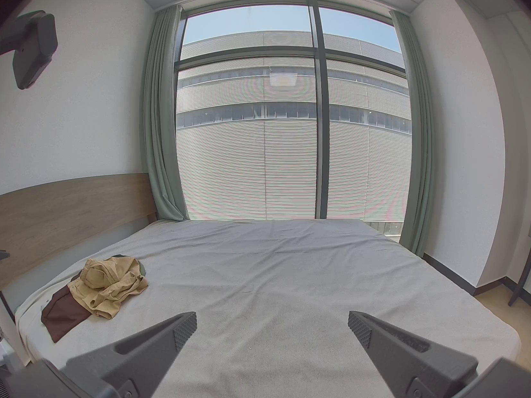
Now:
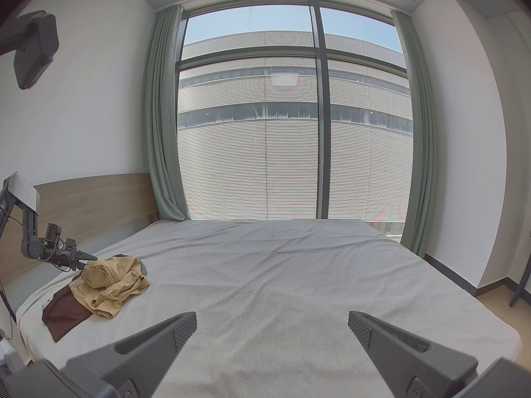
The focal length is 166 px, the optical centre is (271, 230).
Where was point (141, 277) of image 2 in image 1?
[140, 277]
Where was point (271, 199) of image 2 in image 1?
[270, 199]
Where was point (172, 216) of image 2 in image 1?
[171, 216]
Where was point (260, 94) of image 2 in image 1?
[259, 95]
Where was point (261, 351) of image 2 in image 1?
[260, 350]
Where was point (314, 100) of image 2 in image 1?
[313, 100]
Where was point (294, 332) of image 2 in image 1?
[293, 332]
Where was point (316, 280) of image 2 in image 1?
[314, 280]
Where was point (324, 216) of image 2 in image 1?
[323, 216]
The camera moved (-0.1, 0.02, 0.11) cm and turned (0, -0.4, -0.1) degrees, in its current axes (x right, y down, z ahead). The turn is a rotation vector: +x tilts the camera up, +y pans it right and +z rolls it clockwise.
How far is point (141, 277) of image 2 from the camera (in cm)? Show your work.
In image 1: (140, 277)
Lens distortion: too large to triangulate
Depth by eye ≈ 51.8 cm
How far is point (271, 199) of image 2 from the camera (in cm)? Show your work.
In image 1: (270, 199)
Lens distortion: small
Corrected for the turn = (270, 199) rotated by (0, 0.4, 0.1) degrees = (271, 199)
Parallax in x = 271 - 271 = 0 px, too small to triangulate
Depth by eye ≈ 154.2 cm
